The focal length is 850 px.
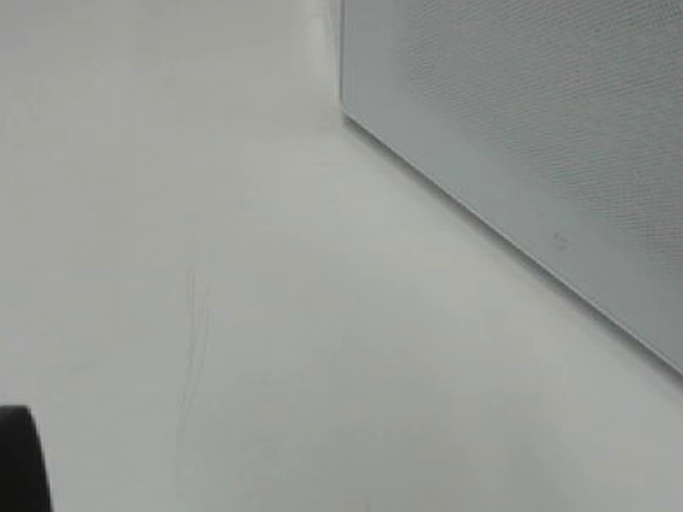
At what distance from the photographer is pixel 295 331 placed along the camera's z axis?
1.446 feet

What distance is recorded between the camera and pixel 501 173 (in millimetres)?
447

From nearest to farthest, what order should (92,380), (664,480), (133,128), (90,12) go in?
(664,480) → (92,380) → (133,128) → (90,12)

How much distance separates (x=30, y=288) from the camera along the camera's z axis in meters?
0.459

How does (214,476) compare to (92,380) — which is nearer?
(214,476)

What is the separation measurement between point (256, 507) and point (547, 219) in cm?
20.2

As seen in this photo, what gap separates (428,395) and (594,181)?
130mm

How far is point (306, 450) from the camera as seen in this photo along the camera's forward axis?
1.304 feet

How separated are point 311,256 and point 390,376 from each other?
0.089 meters

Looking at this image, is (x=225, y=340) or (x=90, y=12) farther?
(x=90, y=12)

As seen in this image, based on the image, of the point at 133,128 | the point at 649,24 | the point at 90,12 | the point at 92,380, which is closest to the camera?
the point at 649,24

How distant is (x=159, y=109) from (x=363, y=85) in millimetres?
139

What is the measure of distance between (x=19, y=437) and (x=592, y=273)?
35.9 cm

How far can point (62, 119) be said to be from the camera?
1.790 feet

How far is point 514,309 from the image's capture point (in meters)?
0.451

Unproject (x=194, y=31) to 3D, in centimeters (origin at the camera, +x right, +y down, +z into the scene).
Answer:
(-10.4, -15.9, 60.9)

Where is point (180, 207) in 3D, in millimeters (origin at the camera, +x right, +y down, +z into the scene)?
(-93, -28, 498)

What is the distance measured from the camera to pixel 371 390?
1.372ft

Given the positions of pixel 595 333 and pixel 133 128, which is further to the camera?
pixel 133 128

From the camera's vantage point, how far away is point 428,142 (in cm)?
48.4

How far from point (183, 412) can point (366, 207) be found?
16.2 centimetres

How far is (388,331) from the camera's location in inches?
17.36

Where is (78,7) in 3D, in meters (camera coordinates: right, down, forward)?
(-0.188, -0.178, 0.625)
